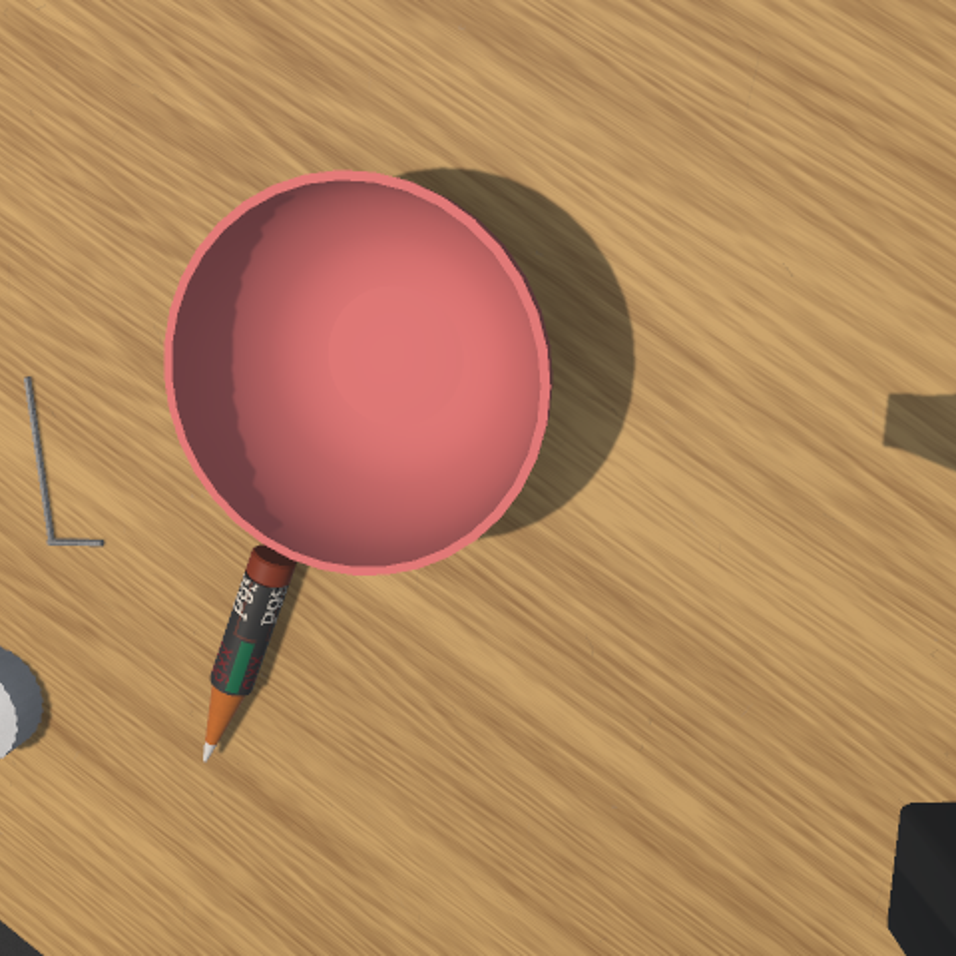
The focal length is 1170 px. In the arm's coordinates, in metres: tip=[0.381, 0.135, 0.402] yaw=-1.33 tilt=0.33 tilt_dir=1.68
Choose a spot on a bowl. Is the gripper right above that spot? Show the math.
Bowl: at (357, 371)
Where the gripper would land: (658, 377)
Offset right in the image ≈ -0.108 m
Offset up in the image ≈ 0.001 m
Image right, in the arm's axes = (cos(yaw), sin(yaw)) = (cos(-1.33), sin(-1.33)) = (0.238, -0.971)
Image up, in the arm's axes = (-sin(yaw), cos(yaw)) = (0.971, 0.238)
Move = offset right × image right + offset up × image up = -0.108 × (0.238, -0.971) + 0.001 × (0.971, 0.238) = (-0.025, 0.105) m
Goal = tip + move = (0.381, 0.135) + (-0.025, 0.105) = (0.356, 0.240) m
Length of the move = √((-0.025)² + 0.105²) = 0.108 m
Lined up (within 0.02 m)? 0.108 ≥ 0.02, so no
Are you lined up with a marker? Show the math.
Marker: at (245, 638)
Where the gripper would land: (658, 377)
Offset right in the image ≈ -0.152 m
Offset up in the image ≈ -0.104 m
Image right, in the arm's axes = (cos(yaw), sin(yaw)) = (cos(-1.33), sin(-1.33)) = (0.238, -0.971)
Image up, in the arm's axes = (-sin(yaw), cos(yaw)) = (0.971, 0.238)
Move = offset right × image right + offset up × image up = -0.152 × (0.238, -0.971) + (-0.104) × (0.971, 0.238) = (-0.137, 0.123) m
Goal = tip + move = (0.381, 0.135) + (-0.137, 0.123) = (0.244, 0.258) m
Length of the move = √((-0.137)² + 0.123²) = 0.184 m
Lined up (within 0.02 m)? 0.184 ≥ 0.02, so no
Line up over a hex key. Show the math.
Hex key: at (42, 477)
Where the gripper would land: (658, 377)
Offset right in the image ≈ -0.248 m
Offset up in the image ≈ -0.047 m
Image right, in the arm's axes = (cos(yaw), sin(yaw)) = (cos(-1.33), sin(-1.33)) = (0.238, -0.971)
Image up, in the arm's axes = (-sin(yaw), cos(yaw)) = (0.971, 0.238)
Move = offset right × image right + offset up × image up = -0.248 × (0.238, -0.971) + (-0.047) × (0.971, 0.238) = (-0.105, 0.230) m
Goal = tip + move = (0.381, 0.135) + (-0.105, 0.230) = (0.276, 0.365) m
Length of the move = √((-0.105)² + 0.230²) = 0.253 m
Lined up to begin with (within 0.02 m)? 0.253 ≥ 0.02, so no
